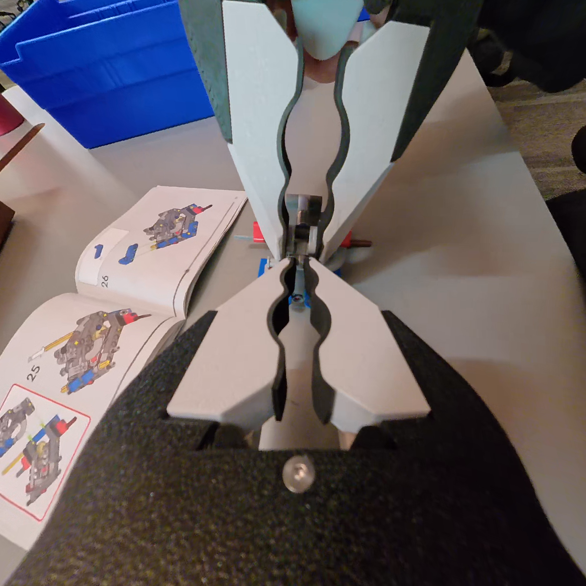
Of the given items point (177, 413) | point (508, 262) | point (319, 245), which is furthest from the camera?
point (508, 262)

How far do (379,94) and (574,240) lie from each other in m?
0.174

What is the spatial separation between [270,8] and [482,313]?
182 millimetres

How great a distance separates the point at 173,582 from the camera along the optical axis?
0.040 m

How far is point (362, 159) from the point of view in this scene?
4.22 inches

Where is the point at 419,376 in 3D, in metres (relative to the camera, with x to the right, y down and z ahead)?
(0.035, 0.022, 0.073)

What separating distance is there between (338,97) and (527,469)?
0.182 metres

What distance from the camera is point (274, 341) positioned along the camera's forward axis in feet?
0.279

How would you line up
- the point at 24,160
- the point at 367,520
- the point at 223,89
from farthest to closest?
the point at 24,160 → the point at 223,89 → the point at 367,520

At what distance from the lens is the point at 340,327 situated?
0.090 m

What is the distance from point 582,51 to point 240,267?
0.256 m

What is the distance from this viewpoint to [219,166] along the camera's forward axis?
11.07 inches

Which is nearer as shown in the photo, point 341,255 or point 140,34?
point 341,255

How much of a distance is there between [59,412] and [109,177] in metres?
0.253

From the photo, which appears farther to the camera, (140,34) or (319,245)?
(140,34)

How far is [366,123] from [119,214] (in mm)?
260

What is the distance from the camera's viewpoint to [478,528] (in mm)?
43

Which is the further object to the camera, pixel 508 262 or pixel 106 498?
pixel 508 262

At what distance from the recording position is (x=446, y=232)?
195mm

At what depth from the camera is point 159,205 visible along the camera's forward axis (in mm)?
257

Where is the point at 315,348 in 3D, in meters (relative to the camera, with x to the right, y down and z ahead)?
(0.007, 0.017, 0.082)

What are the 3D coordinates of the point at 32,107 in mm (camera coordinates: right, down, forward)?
(-418, -301, 442)

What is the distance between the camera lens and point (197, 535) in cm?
4.4
